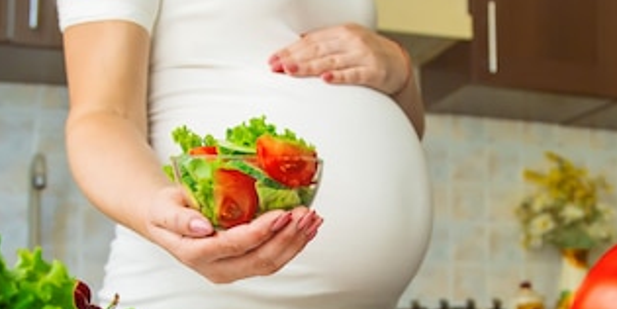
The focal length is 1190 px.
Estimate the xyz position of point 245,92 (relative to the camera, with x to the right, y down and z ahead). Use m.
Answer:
(-0.07, -0.07, 1.28)

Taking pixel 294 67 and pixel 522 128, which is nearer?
pixel 294 67

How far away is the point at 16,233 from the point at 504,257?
3.85ft

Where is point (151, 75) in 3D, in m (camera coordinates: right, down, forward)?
(-0.17, -0.09, 1.31)

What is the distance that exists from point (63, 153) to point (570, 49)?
1.16 meters

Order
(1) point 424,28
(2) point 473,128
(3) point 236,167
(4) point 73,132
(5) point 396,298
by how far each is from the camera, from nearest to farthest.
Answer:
1. (3) point 236,167
2. (4) point 73,132
3. (5) point 396,298
4. (1) point 424,28
5. (2) point 473,128

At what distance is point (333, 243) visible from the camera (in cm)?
124

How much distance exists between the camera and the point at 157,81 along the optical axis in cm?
130

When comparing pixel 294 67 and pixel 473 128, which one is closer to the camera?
pixel 294 67

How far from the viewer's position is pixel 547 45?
2.70 metres

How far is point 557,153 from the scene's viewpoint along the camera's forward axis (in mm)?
3045

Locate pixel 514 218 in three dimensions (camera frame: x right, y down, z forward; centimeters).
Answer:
(52, 16, 298)

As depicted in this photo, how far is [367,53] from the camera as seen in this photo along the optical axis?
1.29 metres

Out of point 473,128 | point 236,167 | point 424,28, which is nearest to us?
point 236,167

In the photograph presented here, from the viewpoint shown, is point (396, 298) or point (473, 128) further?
point (473, 128)

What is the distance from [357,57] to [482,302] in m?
1.72

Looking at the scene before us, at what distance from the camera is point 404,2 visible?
8.19ft

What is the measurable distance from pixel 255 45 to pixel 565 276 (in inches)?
70.4

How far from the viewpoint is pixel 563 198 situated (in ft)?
9.70

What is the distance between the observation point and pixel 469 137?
295cm

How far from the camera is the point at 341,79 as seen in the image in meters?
1.29

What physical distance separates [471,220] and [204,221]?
2147mm

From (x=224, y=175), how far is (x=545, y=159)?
2.32 meters
